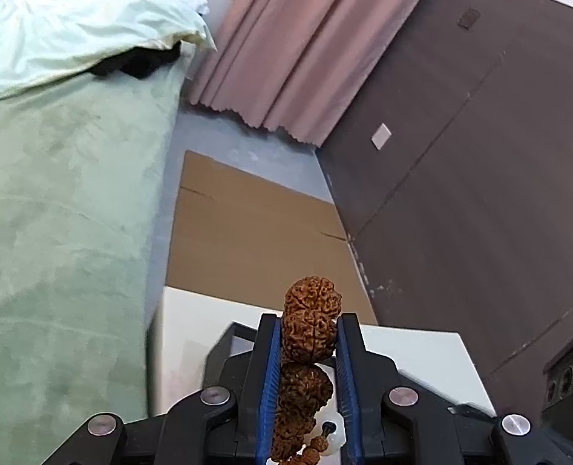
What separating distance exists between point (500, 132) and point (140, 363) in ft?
3.566

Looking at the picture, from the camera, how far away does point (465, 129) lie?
1.077 metres

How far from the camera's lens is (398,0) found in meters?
1.361

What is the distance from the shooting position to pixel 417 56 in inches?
54.88

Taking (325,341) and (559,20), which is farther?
(559,20)

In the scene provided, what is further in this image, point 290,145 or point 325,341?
point 290,145

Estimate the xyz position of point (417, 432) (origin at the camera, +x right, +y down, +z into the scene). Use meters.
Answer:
(0.027, 0.042, 0.067)

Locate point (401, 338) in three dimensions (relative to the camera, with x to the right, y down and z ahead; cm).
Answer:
(15.1, 14.1, 46.4)

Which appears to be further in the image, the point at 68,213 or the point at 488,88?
the point at 488,88

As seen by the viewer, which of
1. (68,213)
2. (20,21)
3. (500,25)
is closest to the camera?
(68,213)

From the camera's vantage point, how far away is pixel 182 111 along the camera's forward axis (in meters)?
1.574

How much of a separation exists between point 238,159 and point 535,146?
1.116m

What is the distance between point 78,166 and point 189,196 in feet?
2.663

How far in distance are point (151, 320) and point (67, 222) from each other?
0.129 metres

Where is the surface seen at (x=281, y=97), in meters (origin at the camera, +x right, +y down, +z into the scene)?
(-0.029, -0.624, 1.641)

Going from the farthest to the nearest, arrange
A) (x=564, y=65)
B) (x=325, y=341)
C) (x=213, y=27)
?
(x=213, y=27) > (x=564, y=65) > (x=325, y=341)

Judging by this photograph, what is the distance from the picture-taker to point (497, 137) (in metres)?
0.955

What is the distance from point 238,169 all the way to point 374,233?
589mm

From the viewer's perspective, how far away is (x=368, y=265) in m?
1.332

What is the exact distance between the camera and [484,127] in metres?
1.005

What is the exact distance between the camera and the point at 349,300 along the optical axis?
1.219 m

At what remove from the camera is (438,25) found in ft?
4.300

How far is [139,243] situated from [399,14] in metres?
1.613
